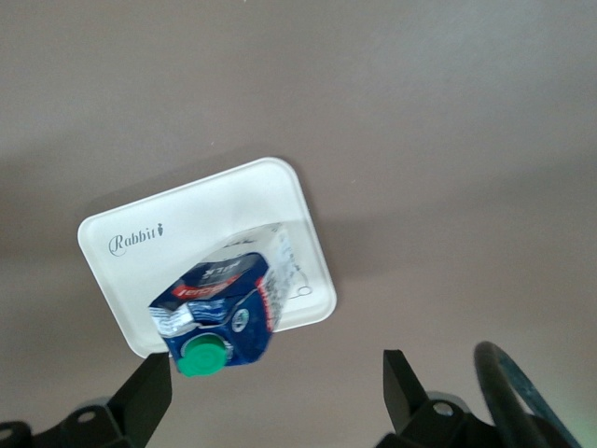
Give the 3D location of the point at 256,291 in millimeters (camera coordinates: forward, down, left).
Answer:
(295, 54, 36)

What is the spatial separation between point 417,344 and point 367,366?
0.243 feet

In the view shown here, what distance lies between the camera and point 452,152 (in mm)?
402

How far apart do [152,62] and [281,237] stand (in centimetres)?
25.1

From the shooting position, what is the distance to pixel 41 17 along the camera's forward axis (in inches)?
16.30

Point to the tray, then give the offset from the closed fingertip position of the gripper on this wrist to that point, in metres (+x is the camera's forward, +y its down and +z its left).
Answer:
[186, 234], offset (0.296, -0.048, 0.135)

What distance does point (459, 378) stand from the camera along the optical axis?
47.9 cm

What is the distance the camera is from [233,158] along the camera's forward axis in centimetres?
43.2

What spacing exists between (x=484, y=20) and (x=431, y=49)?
57mm

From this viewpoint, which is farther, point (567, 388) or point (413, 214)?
point (567, 388)

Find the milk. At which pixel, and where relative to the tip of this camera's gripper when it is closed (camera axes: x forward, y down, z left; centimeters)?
(225, 308), offset (9.7, 0.0, 4.4)

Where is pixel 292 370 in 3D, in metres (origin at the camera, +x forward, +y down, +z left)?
(0.504, 0.202, 0.012)

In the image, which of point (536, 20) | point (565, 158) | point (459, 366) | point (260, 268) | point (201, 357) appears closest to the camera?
point (201, 357)

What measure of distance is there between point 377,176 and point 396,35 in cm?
15.1

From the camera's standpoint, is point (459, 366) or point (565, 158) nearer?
point (565, 158)

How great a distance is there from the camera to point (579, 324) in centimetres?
44.0

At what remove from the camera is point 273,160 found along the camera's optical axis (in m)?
0.42

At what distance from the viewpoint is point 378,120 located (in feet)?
1.32

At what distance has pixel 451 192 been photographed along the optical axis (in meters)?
0.41
